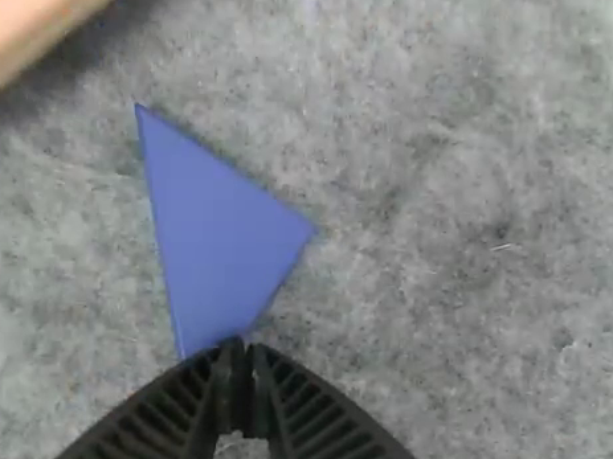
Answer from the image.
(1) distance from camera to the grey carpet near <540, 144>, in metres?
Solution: 0.157 m
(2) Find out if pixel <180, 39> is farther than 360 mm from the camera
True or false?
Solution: false
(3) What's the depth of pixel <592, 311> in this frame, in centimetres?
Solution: 15.1 cm
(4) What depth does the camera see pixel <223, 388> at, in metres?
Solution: 0.110 m
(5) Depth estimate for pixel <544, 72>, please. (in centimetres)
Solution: 16.1 cm
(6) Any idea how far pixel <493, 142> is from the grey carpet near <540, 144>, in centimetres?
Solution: 1.3 cm
